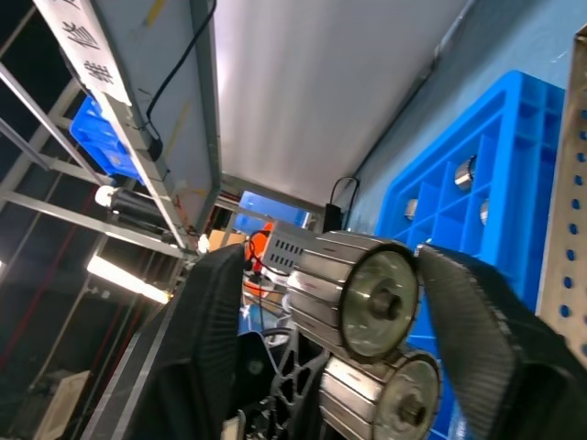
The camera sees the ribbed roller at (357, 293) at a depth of 9.8 cm.
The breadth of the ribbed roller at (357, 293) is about 3.9 cm.
